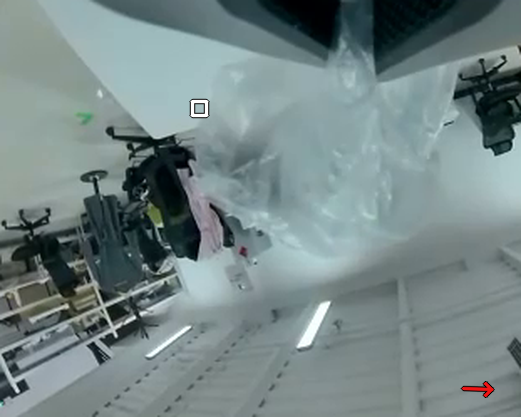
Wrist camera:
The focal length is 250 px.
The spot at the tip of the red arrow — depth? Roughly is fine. 1.1 metres.
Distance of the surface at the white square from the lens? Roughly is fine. 0.6 metres.
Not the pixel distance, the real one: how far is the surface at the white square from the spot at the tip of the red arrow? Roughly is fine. 2.5 metres.
